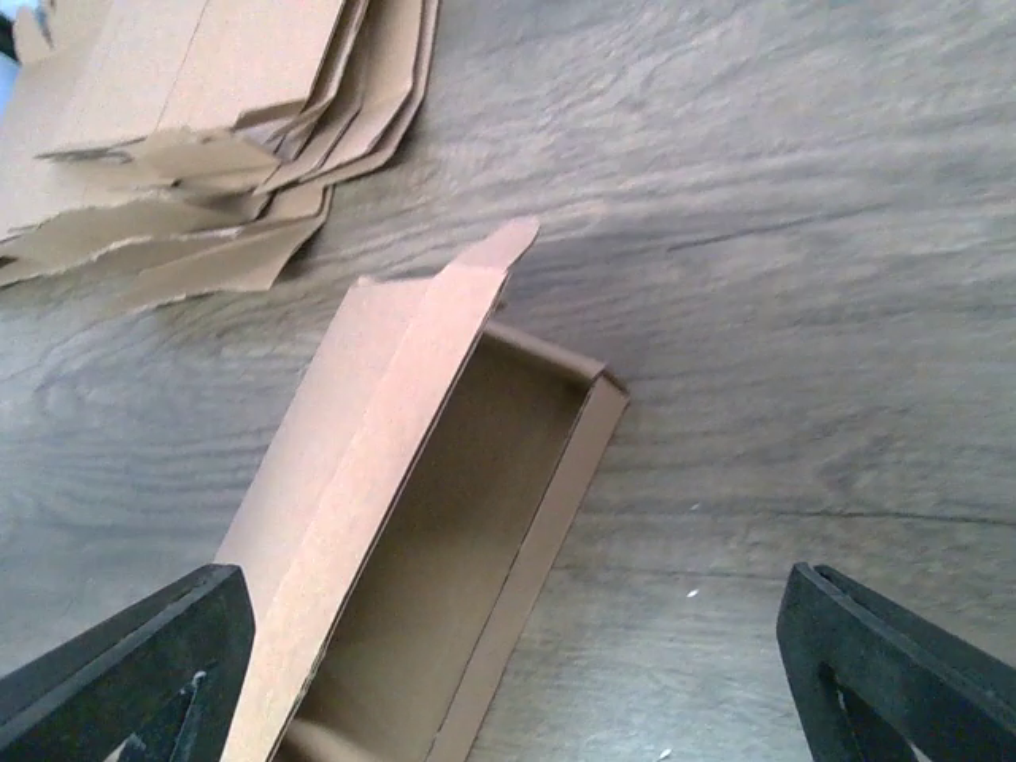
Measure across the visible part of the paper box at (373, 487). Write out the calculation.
Physical size ≈ 12.5 cm
Edges: (273, 442), (549, 568)
Apparent size = √((549 − 273)² + (568 − 442)²) = 303 px
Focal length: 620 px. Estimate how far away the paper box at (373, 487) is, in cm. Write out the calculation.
Depth = focal length × physical size / apparent size = 620 × 12.5 / 303 = 25.6 cm
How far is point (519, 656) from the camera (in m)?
0.224
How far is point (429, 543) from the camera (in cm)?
24.6
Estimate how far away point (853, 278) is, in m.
0.208
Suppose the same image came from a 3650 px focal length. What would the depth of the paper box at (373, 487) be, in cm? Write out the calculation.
Depth = focal length × physical size / apparent size = 3650 × 12.5 / 303 = 150.6 cm
